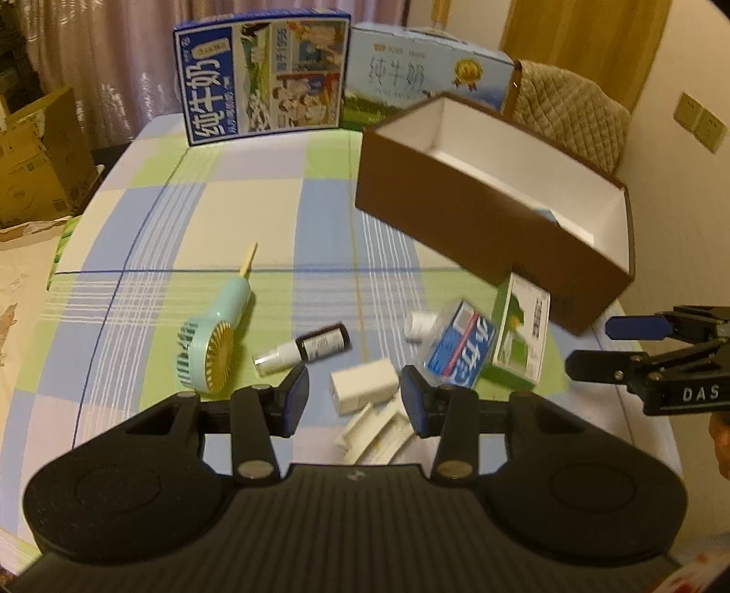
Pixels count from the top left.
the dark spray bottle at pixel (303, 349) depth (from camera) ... 29.2 centimetres
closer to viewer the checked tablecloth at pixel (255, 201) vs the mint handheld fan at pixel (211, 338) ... the mint handheld fan
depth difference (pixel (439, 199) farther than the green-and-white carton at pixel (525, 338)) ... 5.6 centimetres
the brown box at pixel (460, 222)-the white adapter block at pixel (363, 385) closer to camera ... the white adapter block
